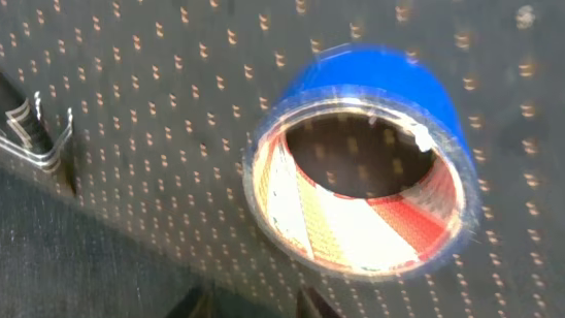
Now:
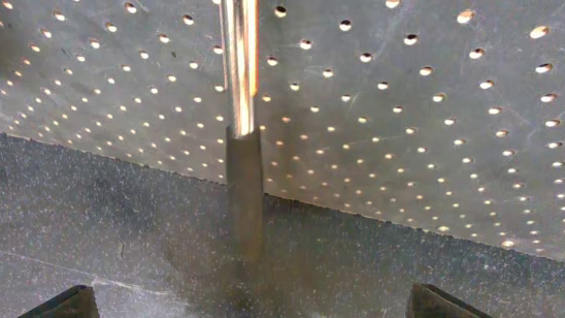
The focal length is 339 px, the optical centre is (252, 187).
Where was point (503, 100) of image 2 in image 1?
out of view
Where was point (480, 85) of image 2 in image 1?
out of view
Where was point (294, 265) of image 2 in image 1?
out of view
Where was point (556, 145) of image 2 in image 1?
out of view
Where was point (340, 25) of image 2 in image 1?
out of view
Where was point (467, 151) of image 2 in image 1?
out of view
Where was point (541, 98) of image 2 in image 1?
out of view
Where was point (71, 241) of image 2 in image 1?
out of view
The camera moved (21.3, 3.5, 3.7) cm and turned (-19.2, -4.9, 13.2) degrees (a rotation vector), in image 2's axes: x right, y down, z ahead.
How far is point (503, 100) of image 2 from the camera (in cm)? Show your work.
Match in image 1: out of view, so can't triangulate
Estimated depth ≈ 14.3 cm
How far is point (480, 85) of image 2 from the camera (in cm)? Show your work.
Match in image 1: out of view, so can't triangulate
Estimated depth ≈ 13.8 cm
